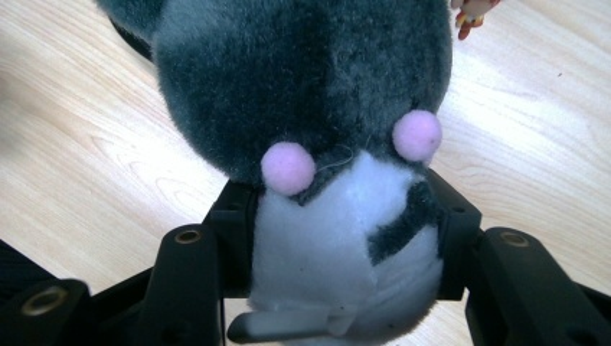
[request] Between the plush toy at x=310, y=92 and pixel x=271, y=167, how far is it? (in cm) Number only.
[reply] 1.9
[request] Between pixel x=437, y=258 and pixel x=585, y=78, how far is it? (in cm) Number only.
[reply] 26.2
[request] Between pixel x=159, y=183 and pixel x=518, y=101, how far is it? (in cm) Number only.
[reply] 31.2
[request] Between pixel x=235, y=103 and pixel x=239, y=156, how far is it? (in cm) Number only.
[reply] 1.4
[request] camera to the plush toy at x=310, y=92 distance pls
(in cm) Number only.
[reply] 6.9
